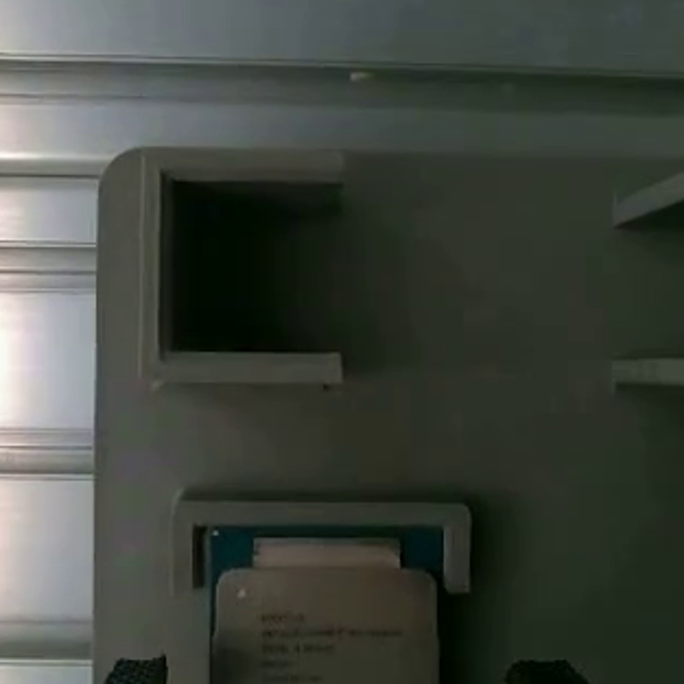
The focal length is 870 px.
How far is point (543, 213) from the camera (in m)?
0.180
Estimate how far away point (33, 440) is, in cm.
18.4
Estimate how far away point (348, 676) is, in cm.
16.5
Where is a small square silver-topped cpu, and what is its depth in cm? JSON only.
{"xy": [324, 654], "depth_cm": 16.4}
